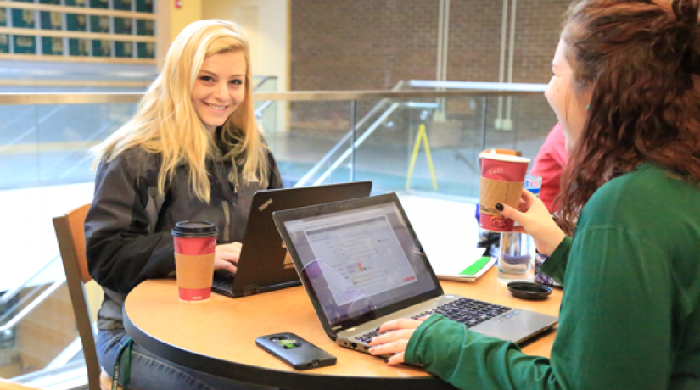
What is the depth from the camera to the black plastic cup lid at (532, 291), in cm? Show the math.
Edge pixels: (507, 287), (552, 291)
Actual span parallel to the image plane ≈ 10.3 cm
Span in pixels = √((552 - 507)² + (291 - 287)²) = 45 px
Focal length ≈ 670 px
Depth = focal length · actual span / span in pixels = 670 · 10.3 / 45 = 153.4 cm
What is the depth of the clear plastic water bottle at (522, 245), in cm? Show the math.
Edge pixels: (526, 175), (518, 281)
Actual span parallel to the image plane ≈ 27.0 cm
Span in pixels = √((526 - 518)² + (281 - 175)²) = 106 px
Depth = focal length · actual span / span in pixels = 670 · 27.0 / 106 = 170.7 cm
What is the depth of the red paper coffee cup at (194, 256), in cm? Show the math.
Edge pixels: (194, 220), (194, 301)
Actual span parallel to the image plane ≈ 16.9 cm
Span in pixels = 301 - 220 = 81 px
Depth = focal length · actual span / span in pixels = 670 · 16.9 / 81 = 139.8 cm
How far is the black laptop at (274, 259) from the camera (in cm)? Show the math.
Edge pixels: (212, 290), (371, 182)
Actual span parallel to the image plane ≈ 42.8 cm
Span in pixels = √((371 - 212)² + (290 - 182)²) = 192 px
Depth = focal length · actual span / span in pixels = 670 · 42.8 / 192 = 149.4 cm
